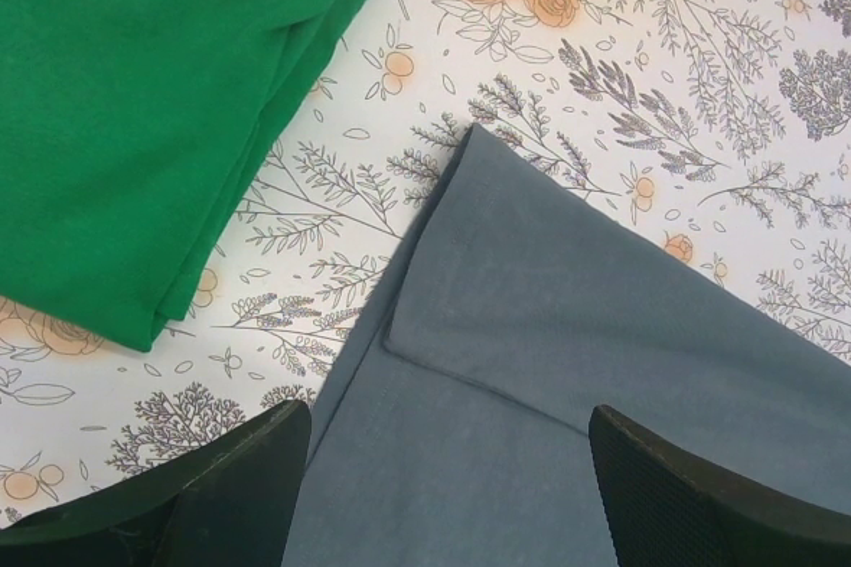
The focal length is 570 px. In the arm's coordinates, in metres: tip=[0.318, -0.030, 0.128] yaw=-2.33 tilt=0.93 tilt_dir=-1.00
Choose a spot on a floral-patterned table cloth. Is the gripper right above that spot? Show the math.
Floral-patterned table cloth: pixel (732, 126)
Spot straight below the gripper: (372, 390)
Error right in the picture ≈ 0.197 m
Error up in the picture ≈ 0.143 m
Picture right, in the arm's axes = (cos(yaw), sin(yaw)) = (cos(-2.33), sin(-2.33)) = (-0.688, -0.725)
Picture up, in the arm's axes = (-sin(yaw), cos(yaw)) = (0.725, -0.688)
Move = error right × picture right + error up × picture up = 0.197 × (-0.688, -0.725) + 0.143 × (0.725, -0.688) = (-0.032, -0.241) m
New position = tip + move = (0.318, -0.030) + (-0.032, -0.241) = (0.286, -0.271) m
Distance to move = √((-0.032)² + (-0.241)²) = 0.243 m
Lined up (within 0.02 m)? 0.243 ≥ 0.02, so no
